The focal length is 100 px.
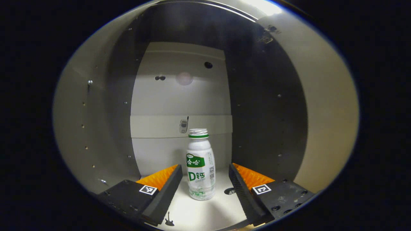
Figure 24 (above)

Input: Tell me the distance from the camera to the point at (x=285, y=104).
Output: The depth is 0.177m.
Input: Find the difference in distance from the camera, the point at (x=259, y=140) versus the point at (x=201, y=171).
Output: It's 0.088m deeper.
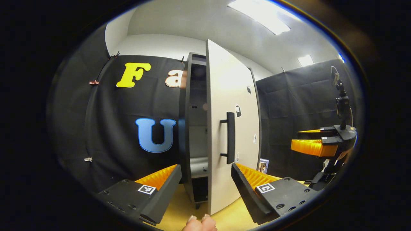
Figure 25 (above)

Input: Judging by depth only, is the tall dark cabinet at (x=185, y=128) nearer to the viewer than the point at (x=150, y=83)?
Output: yes
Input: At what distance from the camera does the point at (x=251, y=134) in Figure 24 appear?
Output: About 0.290m from the camera.
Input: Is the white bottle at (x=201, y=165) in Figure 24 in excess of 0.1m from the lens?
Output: yes
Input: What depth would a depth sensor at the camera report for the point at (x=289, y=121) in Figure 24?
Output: Roughly 0.169m.
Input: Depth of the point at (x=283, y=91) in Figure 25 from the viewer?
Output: 0.941m or so.
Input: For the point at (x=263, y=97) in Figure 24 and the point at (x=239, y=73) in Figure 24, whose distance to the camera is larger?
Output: the point at (x=239, y=73) in Figure 24
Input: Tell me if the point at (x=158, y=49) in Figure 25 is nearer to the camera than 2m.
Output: yes
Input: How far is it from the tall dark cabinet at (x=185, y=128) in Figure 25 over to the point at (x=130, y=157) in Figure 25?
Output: Estimated: 0.627m.
